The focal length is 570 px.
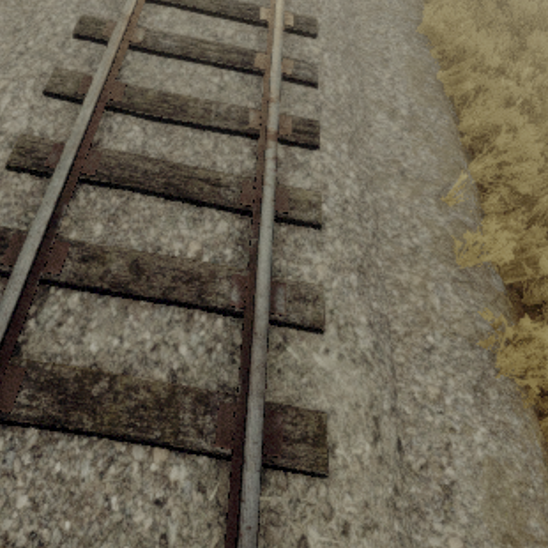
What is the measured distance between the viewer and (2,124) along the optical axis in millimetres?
4457

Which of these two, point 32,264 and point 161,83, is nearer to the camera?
point 32,264

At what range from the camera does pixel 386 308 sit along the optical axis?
174 inches

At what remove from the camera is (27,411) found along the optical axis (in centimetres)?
302

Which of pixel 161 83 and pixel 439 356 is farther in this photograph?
pixel 161 83

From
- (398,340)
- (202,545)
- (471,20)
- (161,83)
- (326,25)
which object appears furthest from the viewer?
(471,20)

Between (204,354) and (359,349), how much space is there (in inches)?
43.1

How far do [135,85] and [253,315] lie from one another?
2.73 meters

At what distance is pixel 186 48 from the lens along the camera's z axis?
18.6 ft

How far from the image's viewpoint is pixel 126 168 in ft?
14.4

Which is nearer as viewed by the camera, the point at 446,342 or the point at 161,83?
the point at 446,342

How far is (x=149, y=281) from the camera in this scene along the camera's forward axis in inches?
149

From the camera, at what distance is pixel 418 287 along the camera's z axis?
184 inches

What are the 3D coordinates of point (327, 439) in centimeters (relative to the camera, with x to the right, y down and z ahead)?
(30, 100, 347)

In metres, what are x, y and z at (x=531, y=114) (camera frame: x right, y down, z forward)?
(3.23, -2.05, 7.69)

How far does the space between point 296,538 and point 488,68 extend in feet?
21.7

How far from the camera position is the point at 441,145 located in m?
6.06

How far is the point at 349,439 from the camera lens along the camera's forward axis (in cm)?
352

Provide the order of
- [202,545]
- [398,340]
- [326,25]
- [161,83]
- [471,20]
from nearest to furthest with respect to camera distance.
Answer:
1. [202,545]
2. [398,340]
3. [161,83]
4. [326,25]
5. [471,20]

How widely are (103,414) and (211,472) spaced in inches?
27.3

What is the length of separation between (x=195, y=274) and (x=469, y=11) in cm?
676

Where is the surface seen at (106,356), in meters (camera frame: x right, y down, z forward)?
(-1.05, 0.51, 3.42)

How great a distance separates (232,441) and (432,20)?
20.9ft
